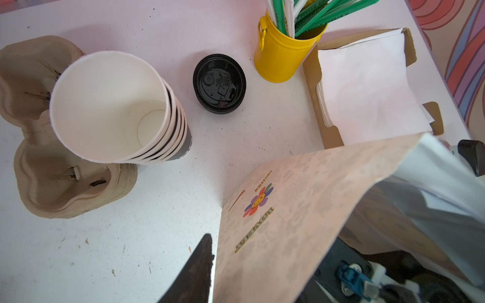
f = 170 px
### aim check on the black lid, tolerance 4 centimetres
Nope.

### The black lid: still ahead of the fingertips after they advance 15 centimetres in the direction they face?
Yep.

